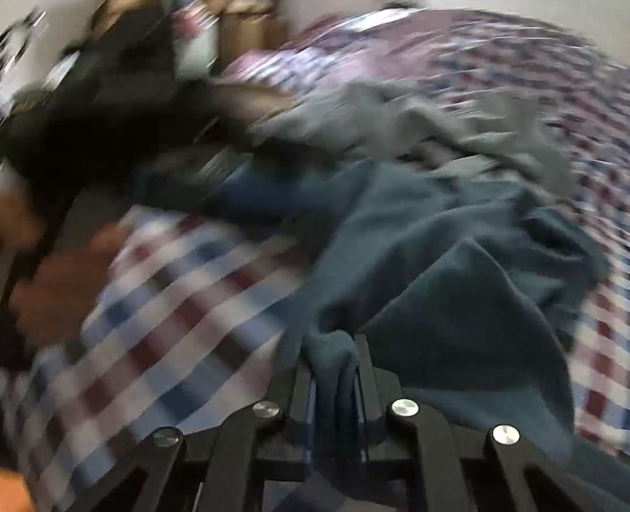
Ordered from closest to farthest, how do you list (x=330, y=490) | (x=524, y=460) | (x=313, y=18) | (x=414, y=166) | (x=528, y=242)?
(x=524, y=460)
(x=330, y=490)
(x=528, y=242)
(x=414, y=166)
(x=313, y=18)

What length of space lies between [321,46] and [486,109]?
2.051 ft

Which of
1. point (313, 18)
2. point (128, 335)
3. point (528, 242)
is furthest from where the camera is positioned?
point (313, 18)

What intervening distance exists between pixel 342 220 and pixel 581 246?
258 millimetres

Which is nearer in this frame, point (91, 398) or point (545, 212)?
point (91, 398)

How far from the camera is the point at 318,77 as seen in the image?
0.702 meters

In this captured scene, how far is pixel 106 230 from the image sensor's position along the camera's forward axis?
13.7 cm

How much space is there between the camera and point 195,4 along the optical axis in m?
1.073

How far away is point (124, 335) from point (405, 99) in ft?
1.652

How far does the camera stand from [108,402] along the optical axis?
175mm

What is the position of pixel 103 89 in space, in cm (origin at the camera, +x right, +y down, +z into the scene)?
(-8.3, -6.4, 9.7)

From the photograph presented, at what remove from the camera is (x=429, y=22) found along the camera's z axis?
69.2 centimetres

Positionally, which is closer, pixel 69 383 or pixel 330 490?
pixel 330 490

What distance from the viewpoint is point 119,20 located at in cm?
11.7

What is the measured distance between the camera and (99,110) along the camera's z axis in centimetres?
9.6

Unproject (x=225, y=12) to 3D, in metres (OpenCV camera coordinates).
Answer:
(-0.426, -1.108, 1.166)

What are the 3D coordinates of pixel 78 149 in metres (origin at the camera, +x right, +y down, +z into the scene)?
(-0.102, -0.045, 0.109)

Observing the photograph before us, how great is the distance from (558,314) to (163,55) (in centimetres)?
35.8

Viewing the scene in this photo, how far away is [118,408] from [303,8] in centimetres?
175.6

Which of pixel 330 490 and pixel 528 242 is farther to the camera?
pixel 528 242

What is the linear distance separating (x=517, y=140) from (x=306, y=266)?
42.2 cm

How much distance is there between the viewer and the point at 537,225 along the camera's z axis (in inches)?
10.62

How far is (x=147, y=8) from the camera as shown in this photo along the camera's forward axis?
0.405 ft
